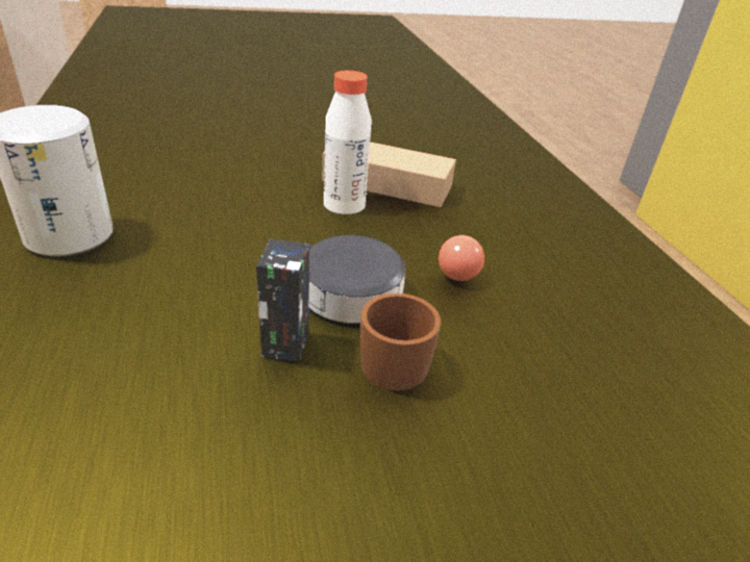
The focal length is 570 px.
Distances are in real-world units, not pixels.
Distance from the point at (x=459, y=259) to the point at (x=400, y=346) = 0.142 m
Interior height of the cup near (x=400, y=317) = 0.044 m
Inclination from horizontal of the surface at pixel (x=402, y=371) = 86°
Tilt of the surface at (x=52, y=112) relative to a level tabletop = 0°
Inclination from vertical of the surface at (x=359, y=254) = 90°
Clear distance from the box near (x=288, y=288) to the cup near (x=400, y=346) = 0.041 m
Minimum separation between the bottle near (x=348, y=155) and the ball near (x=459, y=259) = 0.122 m
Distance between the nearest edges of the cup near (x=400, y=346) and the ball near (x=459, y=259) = 0.087 m
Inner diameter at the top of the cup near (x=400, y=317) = 0.047 m
